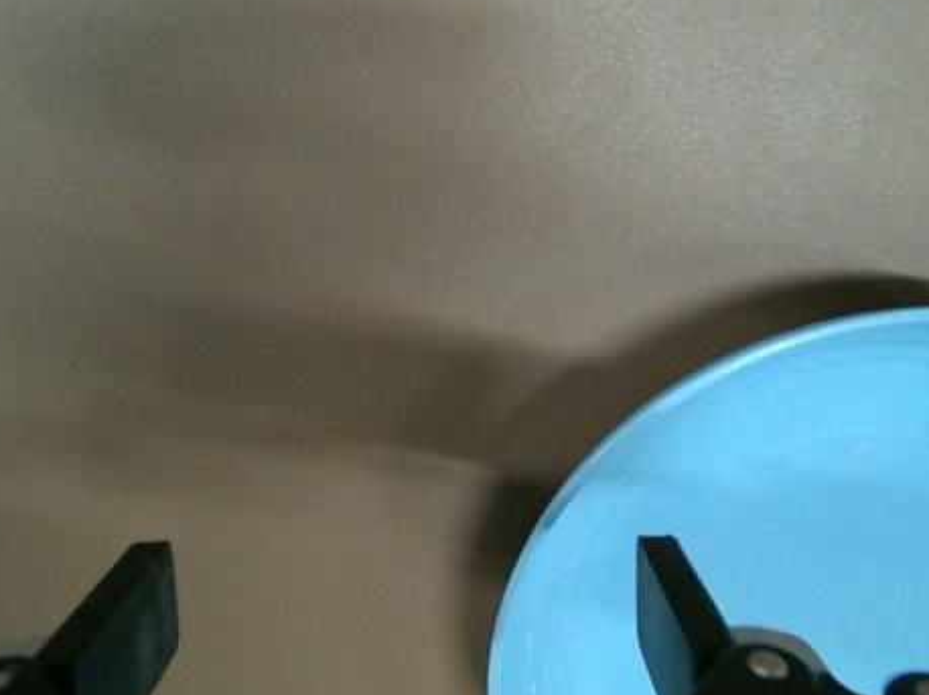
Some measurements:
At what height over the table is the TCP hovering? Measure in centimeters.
About 4.2 cm
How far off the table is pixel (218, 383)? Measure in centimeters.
About 0.0 cm
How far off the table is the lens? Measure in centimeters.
About 18.5 cm
